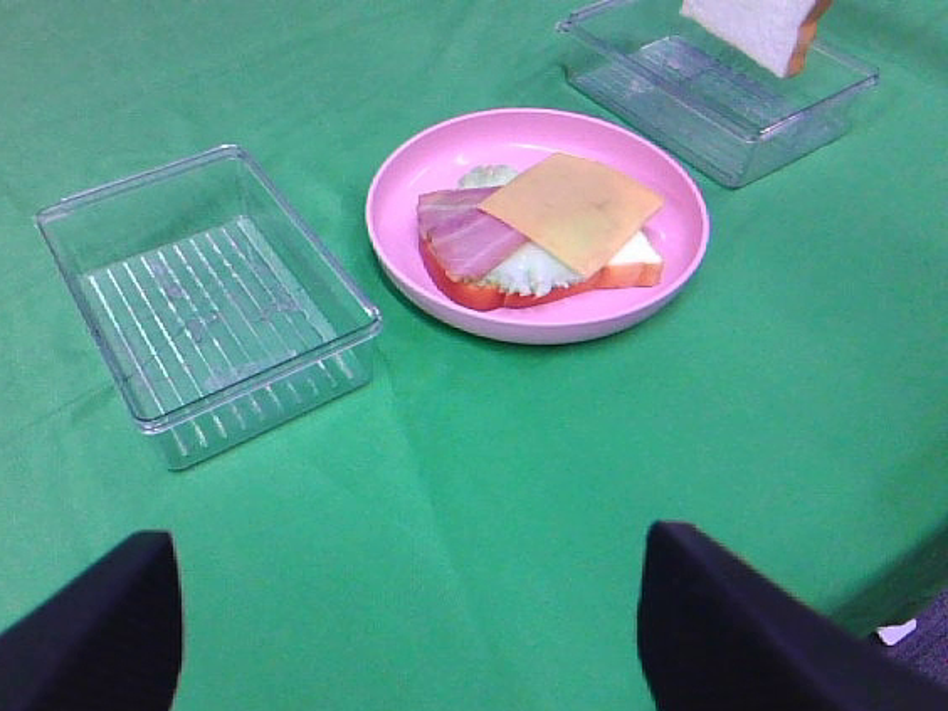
How much lateral travel brings the tool tip in line with the thin pinkish-red bacon strip?
Right by 4.3 centimeters

side-to-side offset of the container located at [229, 323] from fingertips
Left by 10.1 centimeters

How far should the end effector advance along its axis to be level with the thin pinkish-red bacon strip?
39.3 centimeters

I'd like the distance from the camera to the container located at [229, 323].
49.8 centimeters

